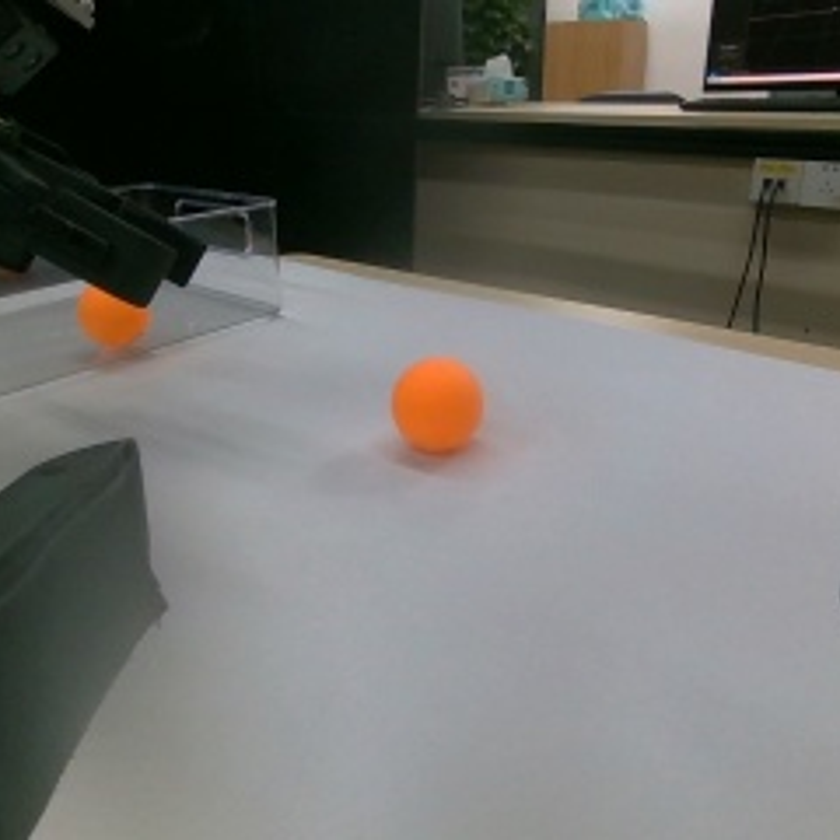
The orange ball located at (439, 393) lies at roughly 12.3 in from the camera.
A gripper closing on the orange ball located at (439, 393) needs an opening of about 1.4 in.
